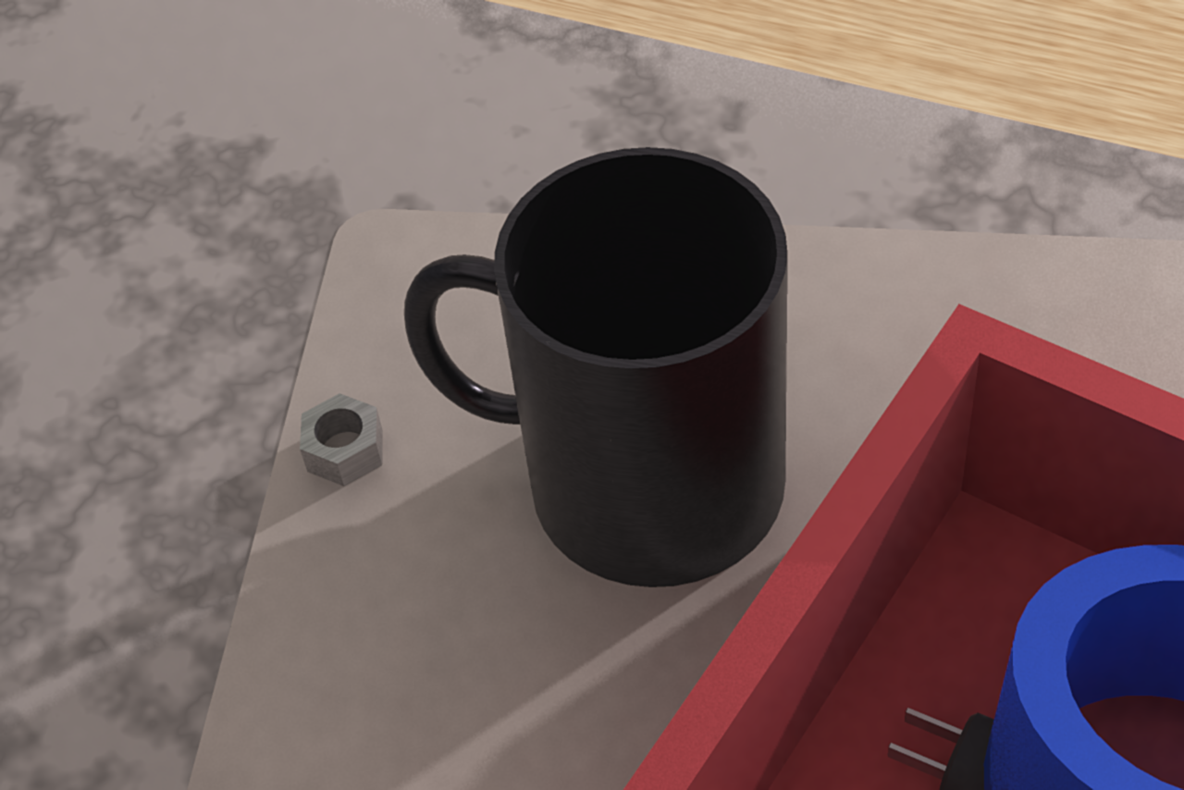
Operator: Depth of the nut seen at 333,424 minus depth of the mug seen at 641,428? Round it. Tell me briefly.
Robot: The nut seen at 333,424 sits 11 centimeters further back.
Operator: How far is it from the spot at 716,44 over to the nut seen at 333,424? Round it. Tell me briefly.
Robot: Roughly 145 centimeters in a straight line.
Operator: Can you tell how far the spot at 1079,459 is from the camera? Round it. Tell me briefly.
Robot: Close to 59 centimeters.
Operator: Figure out the depth difference between the spot at 1046,534 and the closer spot at 819,555
Round it. Tell me briefly.
Robot: Around 8 centimeters, I think.
Operator: The mug seen at 641,428 from the spot at 819,555, distance? Round it. Tell me briefly.
Robot: About 6 centimeters apart.
